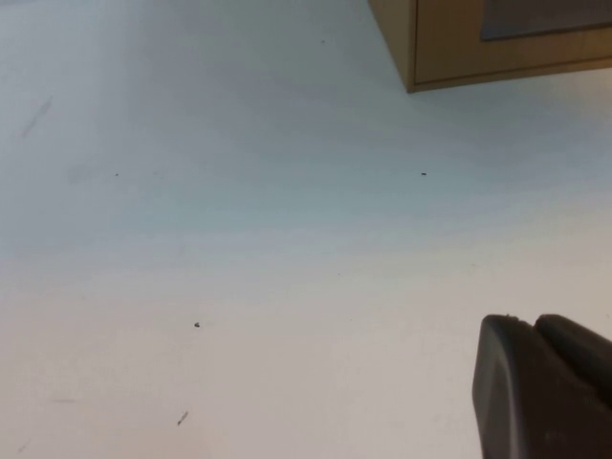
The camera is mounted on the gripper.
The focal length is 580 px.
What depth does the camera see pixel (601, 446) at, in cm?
Maybe 6.9 centimeters.

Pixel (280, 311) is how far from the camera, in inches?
11.0 inches or so.

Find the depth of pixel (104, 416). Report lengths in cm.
I'd estimate 24.6 centimeters.

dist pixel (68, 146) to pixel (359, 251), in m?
Approximately 0.223 meters.

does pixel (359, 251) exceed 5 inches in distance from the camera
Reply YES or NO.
YES

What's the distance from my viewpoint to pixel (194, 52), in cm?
49.3 centimeters or so.

